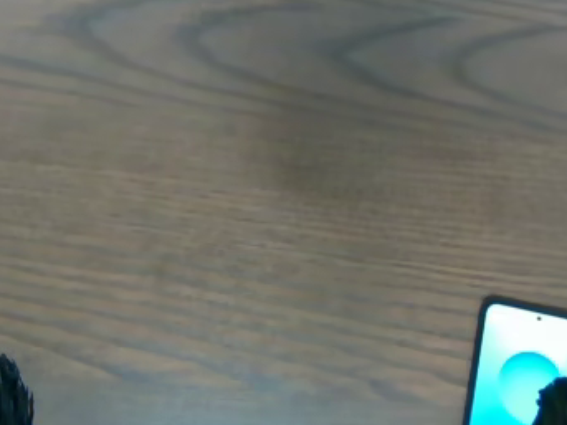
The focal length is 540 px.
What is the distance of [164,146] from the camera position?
388 mm

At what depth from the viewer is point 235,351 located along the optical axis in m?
0.355

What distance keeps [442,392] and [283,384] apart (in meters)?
0.105

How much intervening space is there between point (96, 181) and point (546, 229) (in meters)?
0.321

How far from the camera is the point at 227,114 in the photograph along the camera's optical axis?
39.5cm

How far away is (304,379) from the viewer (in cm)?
35.2

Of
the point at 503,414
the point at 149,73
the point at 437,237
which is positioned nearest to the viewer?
the point at 503,414

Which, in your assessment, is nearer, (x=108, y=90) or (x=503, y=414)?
(x=503, y=414)

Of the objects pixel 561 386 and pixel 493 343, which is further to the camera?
pixel 493 343

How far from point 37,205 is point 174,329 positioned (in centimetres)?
13.1

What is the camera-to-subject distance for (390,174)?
38.7 centimetres

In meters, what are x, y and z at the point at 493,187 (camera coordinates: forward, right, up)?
(0.387, 0.151, 0.018)

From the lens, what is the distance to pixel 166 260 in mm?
369

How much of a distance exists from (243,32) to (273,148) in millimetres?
96

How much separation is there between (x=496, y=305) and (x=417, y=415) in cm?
9.1

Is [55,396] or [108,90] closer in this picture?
[55,396]

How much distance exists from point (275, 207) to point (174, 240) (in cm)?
7.4

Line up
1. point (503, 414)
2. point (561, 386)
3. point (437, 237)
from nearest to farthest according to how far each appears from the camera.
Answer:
point (561, 386)
point (503, 414)
point (437, 237)

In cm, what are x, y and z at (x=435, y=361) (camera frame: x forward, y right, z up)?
(35.7, 10.2, -10.0)

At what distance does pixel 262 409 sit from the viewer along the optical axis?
0.347 meters

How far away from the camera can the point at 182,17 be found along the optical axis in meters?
0.413

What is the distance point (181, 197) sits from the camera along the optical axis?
0.379 metres

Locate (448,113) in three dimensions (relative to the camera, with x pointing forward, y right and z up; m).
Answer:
(0.400, 0.123, 0.074)
